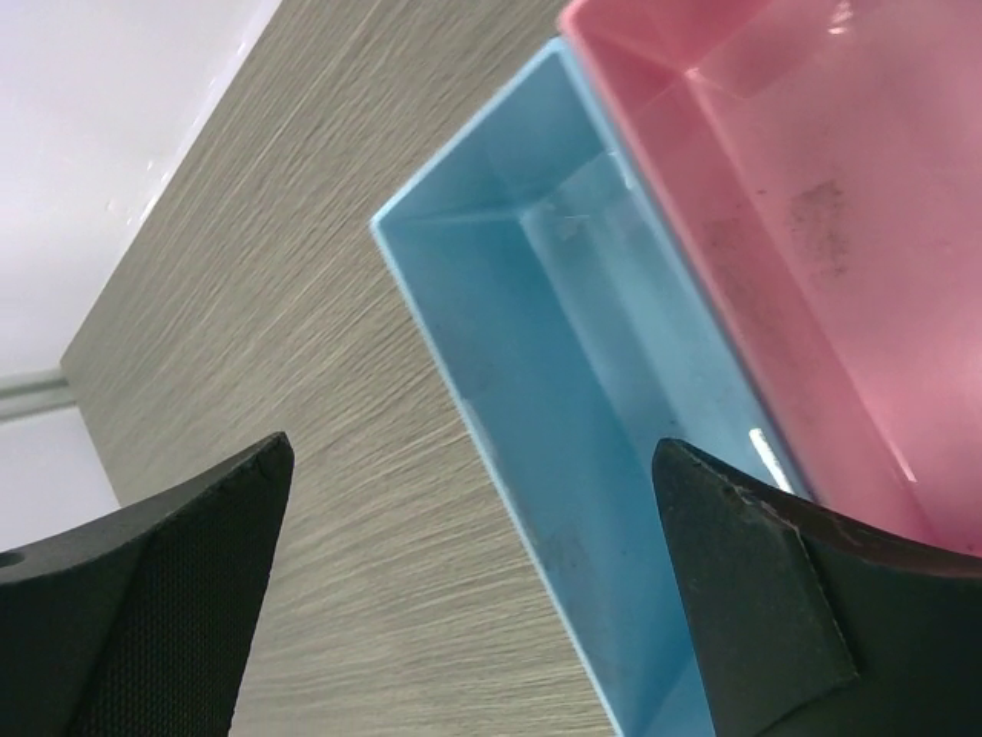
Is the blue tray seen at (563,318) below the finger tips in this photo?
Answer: No.
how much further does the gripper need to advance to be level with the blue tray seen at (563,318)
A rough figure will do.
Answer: The forward offset of the blue tray seen at (563,318) from the gripper's fingertips along the gripper's pointing direction is 74 millimetres.
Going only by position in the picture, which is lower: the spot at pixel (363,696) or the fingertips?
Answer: The spot at pixel (363,696) is lower in the picture.
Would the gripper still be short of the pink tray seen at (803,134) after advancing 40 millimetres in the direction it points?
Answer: Yes.
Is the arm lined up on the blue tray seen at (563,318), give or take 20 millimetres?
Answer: No.
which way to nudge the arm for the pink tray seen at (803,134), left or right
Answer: In this image, the pink tray seen at (803,134) sits on the gripper's right.
